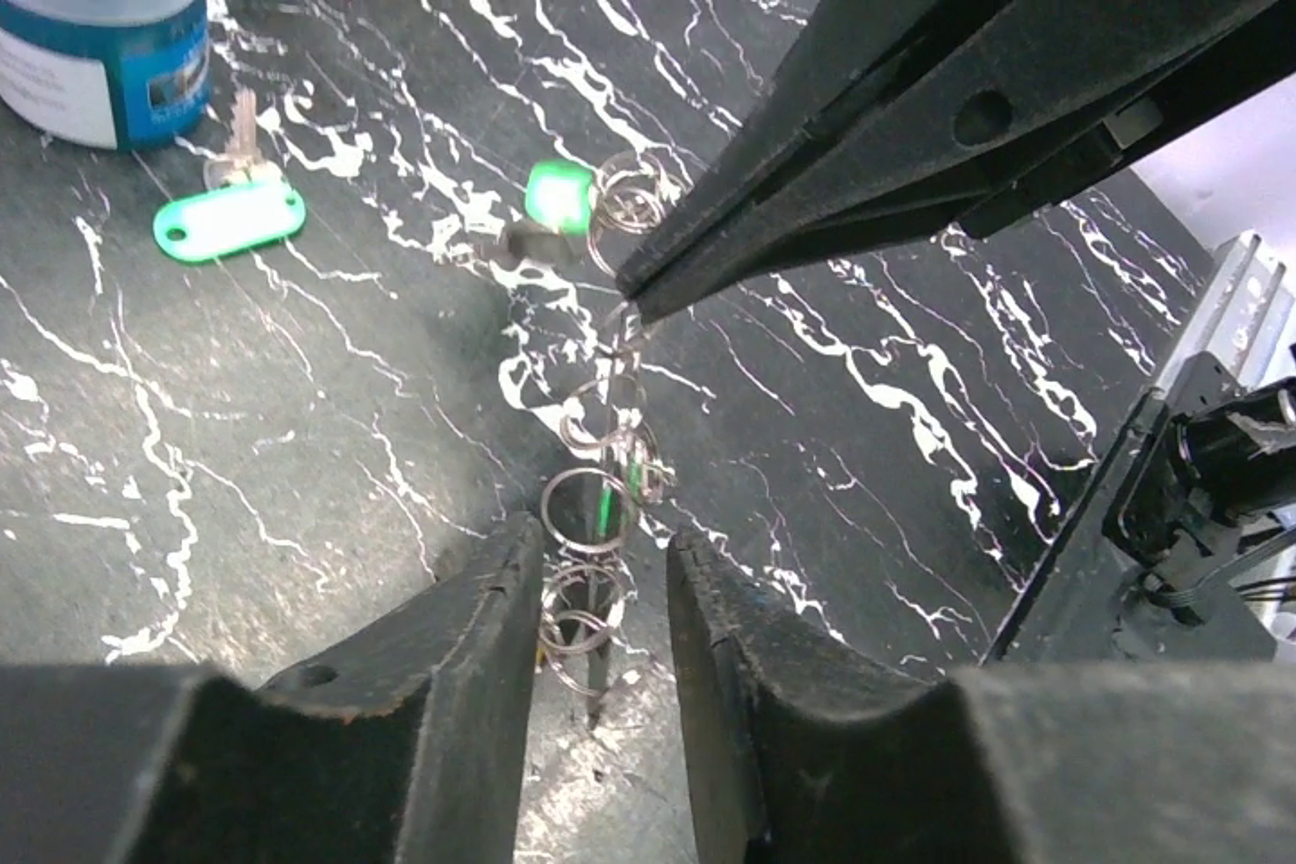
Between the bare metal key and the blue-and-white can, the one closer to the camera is the blue-and-white can.
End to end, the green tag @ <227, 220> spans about 0.049m.
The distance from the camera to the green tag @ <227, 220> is 0.260m.
